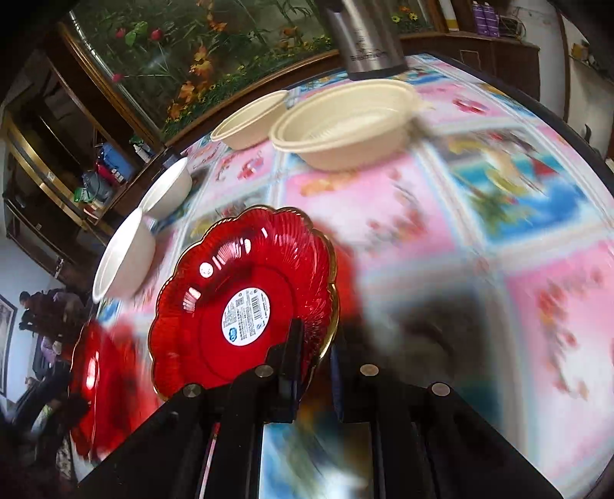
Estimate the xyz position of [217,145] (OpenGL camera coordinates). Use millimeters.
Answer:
(-206, 255, -431)

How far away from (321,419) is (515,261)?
140 mm

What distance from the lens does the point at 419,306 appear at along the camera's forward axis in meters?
0.116

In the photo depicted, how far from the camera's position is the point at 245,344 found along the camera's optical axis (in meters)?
0.142

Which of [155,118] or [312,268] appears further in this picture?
[155,118]

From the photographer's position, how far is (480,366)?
85 mm

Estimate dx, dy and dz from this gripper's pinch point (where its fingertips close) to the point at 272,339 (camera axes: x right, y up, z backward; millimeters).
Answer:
(-25, -9, -7)

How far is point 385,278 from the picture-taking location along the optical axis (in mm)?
133

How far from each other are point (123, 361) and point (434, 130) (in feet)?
1.417

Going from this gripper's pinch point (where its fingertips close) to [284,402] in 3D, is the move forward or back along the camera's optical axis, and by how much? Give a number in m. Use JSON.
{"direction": "back", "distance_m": 0.057}

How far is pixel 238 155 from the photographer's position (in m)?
0.329

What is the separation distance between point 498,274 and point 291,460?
154 mm

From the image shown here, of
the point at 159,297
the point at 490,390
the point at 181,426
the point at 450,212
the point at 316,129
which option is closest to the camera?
the point at 181,426

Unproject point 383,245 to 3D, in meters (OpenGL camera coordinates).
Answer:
(0.044, 0.012, -0.145)

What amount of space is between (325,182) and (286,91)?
22.8 centimetres

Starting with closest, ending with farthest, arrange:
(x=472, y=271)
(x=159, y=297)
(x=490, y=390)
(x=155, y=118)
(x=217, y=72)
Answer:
(x=490, y=390) < (x=472, y=271) < (x=159, y=297) < (x=217, y=72) < (x=155, y=118)

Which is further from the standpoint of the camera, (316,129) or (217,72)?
(217,72)

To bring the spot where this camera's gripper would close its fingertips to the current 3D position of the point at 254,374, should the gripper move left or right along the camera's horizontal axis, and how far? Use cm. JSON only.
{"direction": "left", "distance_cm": 2.2}

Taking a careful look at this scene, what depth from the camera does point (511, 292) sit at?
0.094 metres

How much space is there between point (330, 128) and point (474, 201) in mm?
183

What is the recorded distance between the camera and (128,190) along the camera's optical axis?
117.3cm

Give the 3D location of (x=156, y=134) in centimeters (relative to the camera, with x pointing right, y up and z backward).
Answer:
(-100.0, 82.6, -109.5)

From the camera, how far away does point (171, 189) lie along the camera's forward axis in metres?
0.285

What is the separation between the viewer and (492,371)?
81mm

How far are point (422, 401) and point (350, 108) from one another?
279mm

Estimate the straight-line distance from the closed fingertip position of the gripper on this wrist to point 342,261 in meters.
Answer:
0.048

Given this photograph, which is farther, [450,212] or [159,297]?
[159,297]
